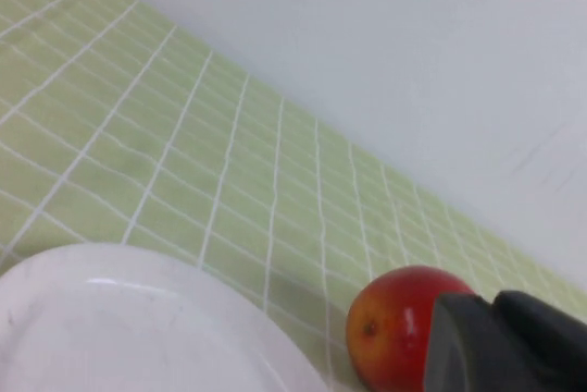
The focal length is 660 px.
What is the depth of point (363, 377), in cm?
39.2
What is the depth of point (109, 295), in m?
0.327
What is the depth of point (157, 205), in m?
0.425
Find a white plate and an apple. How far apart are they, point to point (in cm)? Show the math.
White plate: pixel (132, 358), depth: about 30.5 cm
Apple: pixel (391, 330), depth: about 37.1 cm
Difference across the image: about 13.5 cm
Depth difference = 37.1 - 30.5 = 6.6 cm
Total distance = sqrt(difference across the image^2 + depth difference^2) = sqrt(13.5^2 + 6.6^2) = 15.0 cm
